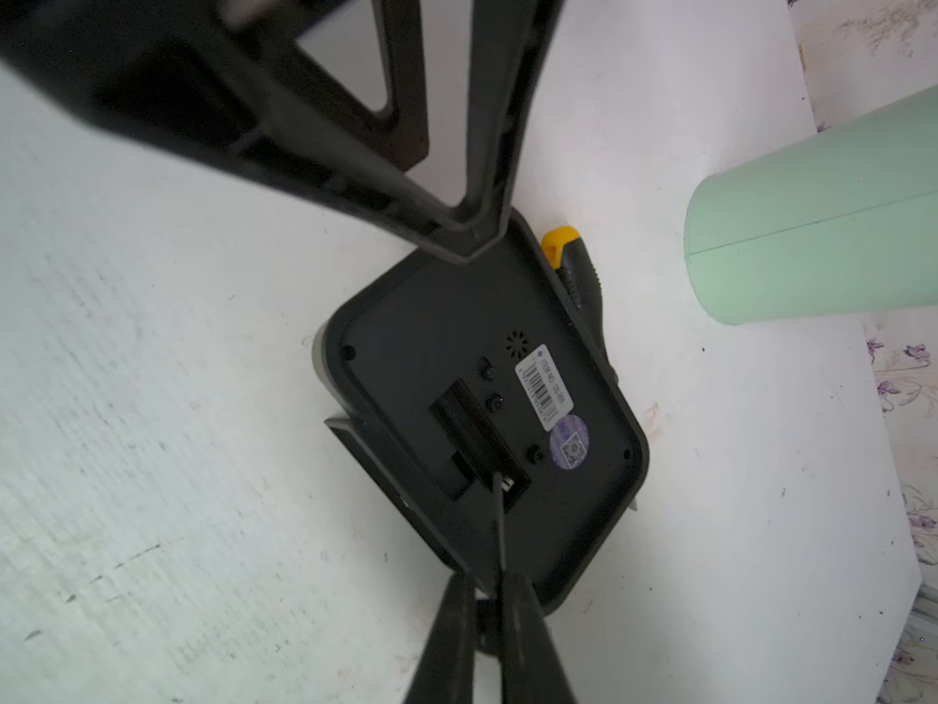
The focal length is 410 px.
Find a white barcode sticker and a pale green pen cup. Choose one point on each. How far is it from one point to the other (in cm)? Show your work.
White barcode sticker: pixel (536, 371), depth ≈ 17.8 cm
Pale green pen cup: pixel (909, 208), depth ≈ 19.0 cm
Gap in the image plane ≈ 18.9 cm
Depth gap = 19.0 - 17.8 = 1.2 cm
Distance = √(gap in the image plane² + depth gap²) = √(18.9² + 1.2²) = 18.9 cm
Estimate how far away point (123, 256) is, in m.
0.14
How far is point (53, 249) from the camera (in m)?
0.13
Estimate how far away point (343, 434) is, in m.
0.17
